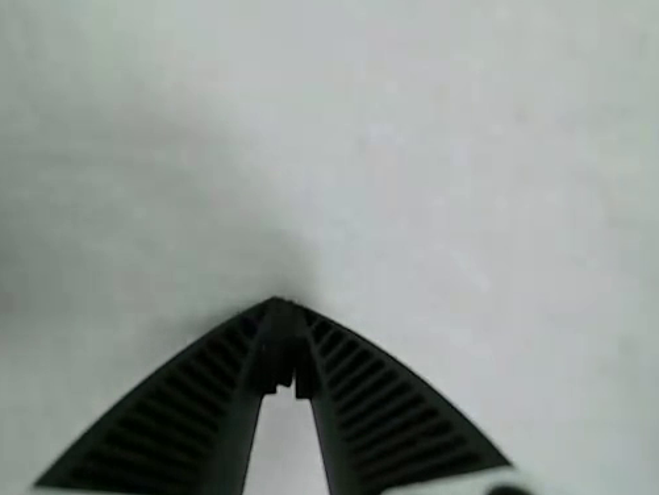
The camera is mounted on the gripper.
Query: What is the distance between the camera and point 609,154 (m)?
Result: 0.137
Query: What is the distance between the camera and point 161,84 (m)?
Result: 0.116
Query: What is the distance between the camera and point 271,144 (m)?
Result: 0.124
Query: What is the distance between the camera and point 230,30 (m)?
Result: 0.113
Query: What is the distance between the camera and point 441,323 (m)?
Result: 0.151
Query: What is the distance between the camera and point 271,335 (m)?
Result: 0.118
